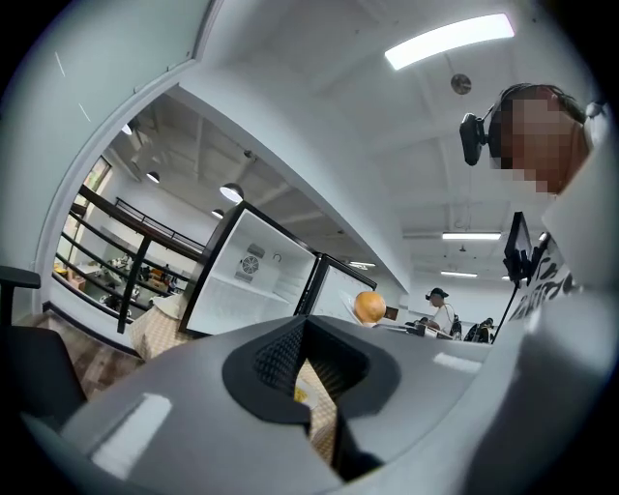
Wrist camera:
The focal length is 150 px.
Question: How far off is the surface at <407, 273> from whoever took this picture?
Options: 33.8 feet | 7.5 feet | 15.9 feet
Answer: 15.9 feet

Question: How far off is the surface at <290, 141> from whoever took this picture?
Options: 13.9 feet | 8.2 feet | 4.8 feet | 23.5 feet
Answer: 4.8 feet

Question: How far off is the surface at <374, 138> from whoever took this picture?
Options: 3.9 feet | 2.2 feet | 12.8 feet | 7.1 feet
Answer: 7.1 feet

Question: How far off is the surface at <298, 118> from whoever took this picture?
Options: 7.5 feet | 5.0 feet
Answer: 5.0 feet

